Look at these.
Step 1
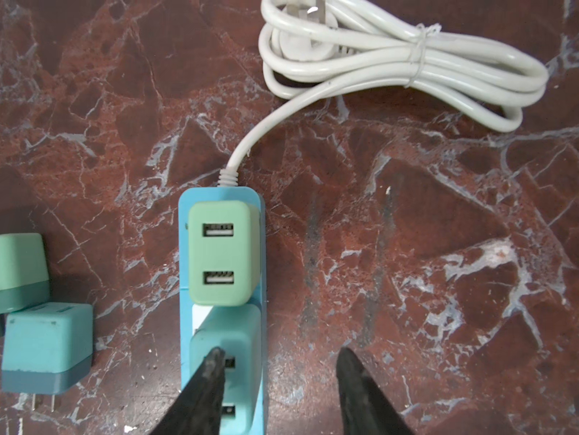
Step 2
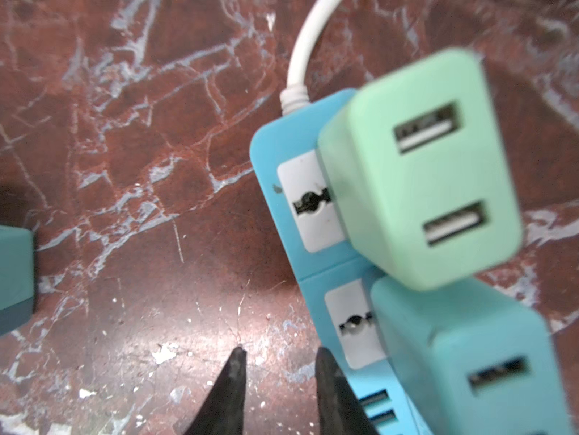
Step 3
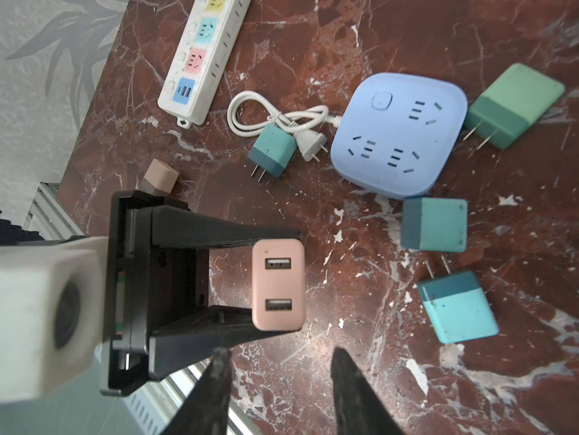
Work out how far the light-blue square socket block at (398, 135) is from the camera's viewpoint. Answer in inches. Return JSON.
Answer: {"estimate_in": 8.9}
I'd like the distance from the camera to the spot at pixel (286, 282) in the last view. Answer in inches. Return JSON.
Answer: {"estimate_in": 4.6}
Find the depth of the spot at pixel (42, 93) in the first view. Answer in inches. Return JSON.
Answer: {"estimate_in": 6.7}
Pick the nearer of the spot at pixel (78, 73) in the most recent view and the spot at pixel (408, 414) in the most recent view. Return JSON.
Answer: {"estimate": "spot at pixel (408, 414) in the most recent view"}
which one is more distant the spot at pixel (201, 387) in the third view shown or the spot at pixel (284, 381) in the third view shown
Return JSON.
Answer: {"estimate": "spot at pixel (284, 381) in the third view shown"}
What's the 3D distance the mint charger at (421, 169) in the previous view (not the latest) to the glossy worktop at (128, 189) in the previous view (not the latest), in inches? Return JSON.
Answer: {"estimate_in": 5.0}
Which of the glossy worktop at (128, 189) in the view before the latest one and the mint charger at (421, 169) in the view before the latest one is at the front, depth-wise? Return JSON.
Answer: {"estimate": "mint charger"}
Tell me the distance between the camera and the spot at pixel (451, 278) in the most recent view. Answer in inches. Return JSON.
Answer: {"estimate_in": 7.8}
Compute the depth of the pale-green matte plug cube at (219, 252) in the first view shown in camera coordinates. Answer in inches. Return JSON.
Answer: {"estimate_in": 3.8}
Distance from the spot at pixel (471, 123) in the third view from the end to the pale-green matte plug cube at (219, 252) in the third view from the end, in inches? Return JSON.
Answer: {"estimate_in": 7.5}
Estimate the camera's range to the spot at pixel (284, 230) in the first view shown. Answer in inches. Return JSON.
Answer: {"estimate_in": 6.9}
